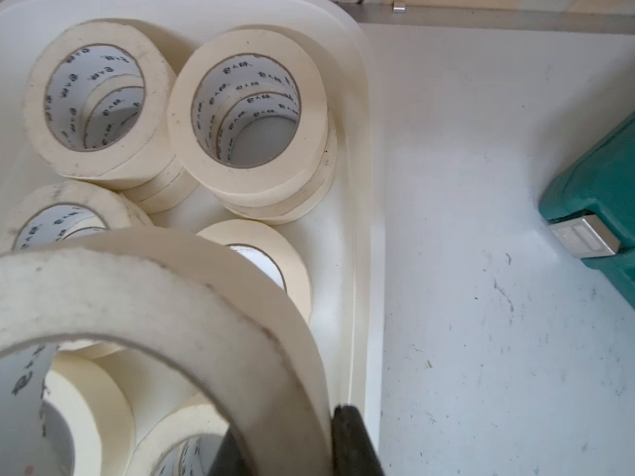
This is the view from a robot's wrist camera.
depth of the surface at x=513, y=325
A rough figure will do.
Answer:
Roughly 30 centimetres from the viewpoint.
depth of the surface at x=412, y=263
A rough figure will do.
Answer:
Roughly 30 centimetres from the viewpoint.
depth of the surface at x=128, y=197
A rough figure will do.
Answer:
Roughly 26 centimetres from the viewpoint.
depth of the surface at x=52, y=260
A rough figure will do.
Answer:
Roughly 6 centimetres from the viewpoint.
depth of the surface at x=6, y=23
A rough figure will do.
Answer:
Roughly 25 centimetres from the viewpoint.
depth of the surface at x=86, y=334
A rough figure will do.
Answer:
Roughly 7 centimetres from the viewpoint.
